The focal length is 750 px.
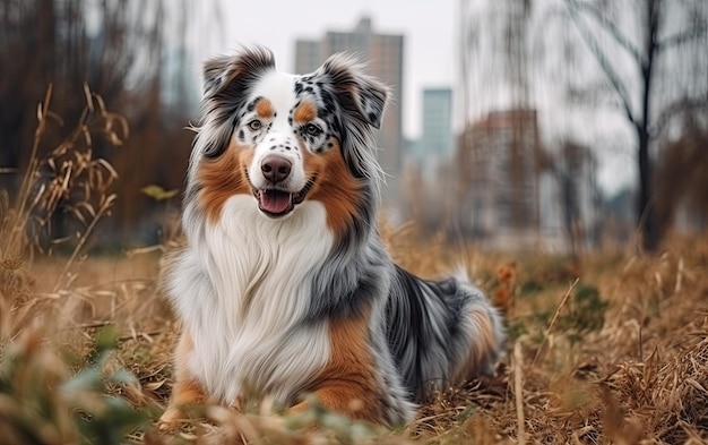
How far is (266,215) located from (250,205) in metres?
0.13

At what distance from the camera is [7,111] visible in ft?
44.6

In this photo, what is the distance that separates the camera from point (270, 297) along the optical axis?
297 centimetres

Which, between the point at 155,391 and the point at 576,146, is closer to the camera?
the point at 155,391

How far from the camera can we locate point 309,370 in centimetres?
282

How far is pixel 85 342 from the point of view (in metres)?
3.19

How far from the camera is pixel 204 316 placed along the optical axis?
3035 mm

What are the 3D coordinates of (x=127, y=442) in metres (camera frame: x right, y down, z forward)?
(-0.59, 0.58, 1.97)

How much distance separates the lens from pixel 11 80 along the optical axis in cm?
1331

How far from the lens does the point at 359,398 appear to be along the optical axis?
9.14ft

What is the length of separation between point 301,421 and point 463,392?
2.15 m

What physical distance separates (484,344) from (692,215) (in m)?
9.88

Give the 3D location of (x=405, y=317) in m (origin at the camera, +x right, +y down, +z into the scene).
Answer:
(0.24, 0.44, 3.47)

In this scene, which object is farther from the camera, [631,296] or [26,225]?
[631,296]

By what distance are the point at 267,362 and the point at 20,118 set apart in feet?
41.0

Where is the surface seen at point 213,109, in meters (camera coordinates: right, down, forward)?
(-0.62, -0.50, 3.29)

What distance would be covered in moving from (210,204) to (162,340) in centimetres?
115

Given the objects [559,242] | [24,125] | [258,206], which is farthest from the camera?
[24,125]

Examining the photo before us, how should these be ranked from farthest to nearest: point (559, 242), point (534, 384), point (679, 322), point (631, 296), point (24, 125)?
point (24, 125) > point (559, 242) > point (631, 296) > point (679, 322) > point (534, 384)

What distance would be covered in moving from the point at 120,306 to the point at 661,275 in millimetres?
3972

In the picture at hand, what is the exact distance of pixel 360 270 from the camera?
10.1ft

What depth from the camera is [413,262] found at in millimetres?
5891

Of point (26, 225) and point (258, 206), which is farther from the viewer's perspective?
point (26, 225)
